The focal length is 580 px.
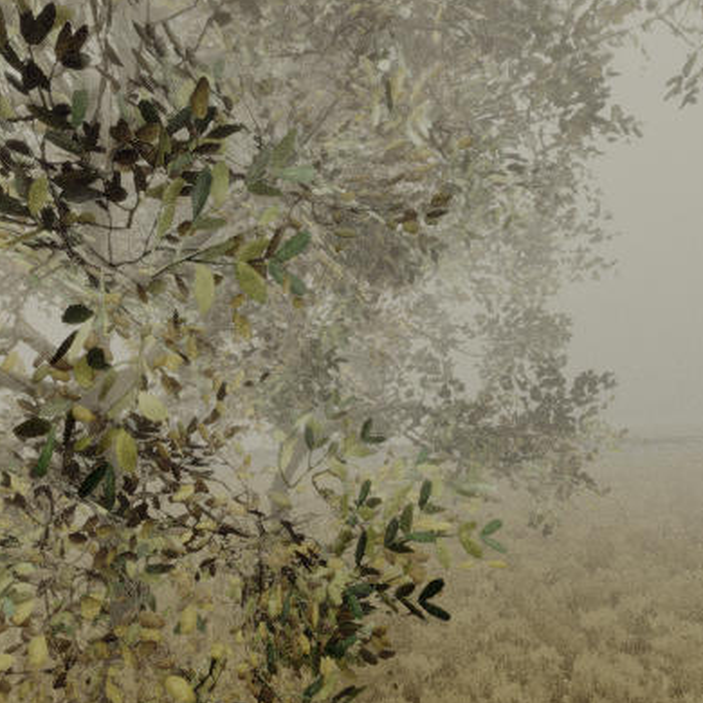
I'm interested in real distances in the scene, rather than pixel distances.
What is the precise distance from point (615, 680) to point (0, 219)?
761cm

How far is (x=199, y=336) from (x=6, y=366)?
28.6 inches

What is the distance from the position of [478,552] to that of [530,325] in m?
10.4

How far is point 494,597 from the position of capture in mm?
10350

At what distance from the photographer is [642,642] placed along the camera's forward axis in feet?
28.6

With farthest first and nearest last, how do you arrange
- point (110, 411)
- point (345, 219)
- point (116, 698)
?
point (345, 219)
point (116, 698)
point (110, 411)

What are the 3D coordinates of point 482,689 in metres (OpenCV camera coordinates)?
(1.46, 3.86, 6.71)

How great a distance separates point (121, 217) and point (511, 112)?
5804 millimetres

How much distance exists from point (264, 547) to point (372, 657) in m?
1.17

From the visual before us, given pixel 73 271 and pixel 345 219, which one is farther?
pixel 345 219

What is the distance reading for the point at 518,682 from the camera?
677 centimetres

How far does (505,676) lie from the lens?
688 centimetres

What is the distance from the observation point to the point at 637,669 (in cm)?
708

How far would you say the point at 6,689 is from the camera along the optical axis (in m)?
3.46

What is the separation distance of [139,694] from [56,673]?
719mm

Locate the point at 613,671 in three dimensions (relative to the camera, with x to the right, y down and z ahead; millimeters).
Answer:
(3149, 3892, 7271)

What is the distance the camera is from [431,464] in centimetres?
344

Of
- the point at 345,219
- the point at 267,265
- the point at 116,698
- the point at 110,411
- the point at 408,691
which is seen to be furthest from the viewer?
the point at 408,691

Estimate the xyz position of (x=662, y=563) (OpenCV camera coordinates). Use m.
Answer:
(5.89, 4.05, 11.51)

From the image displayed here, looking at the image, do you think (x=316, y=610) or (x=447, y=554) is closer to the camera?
(x=316, y=610)

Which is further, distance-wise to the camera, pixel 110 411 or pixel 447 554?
pixel 447 554

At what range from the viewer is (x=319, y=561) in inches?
127

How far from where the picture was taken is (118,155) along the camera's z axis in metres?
2.03
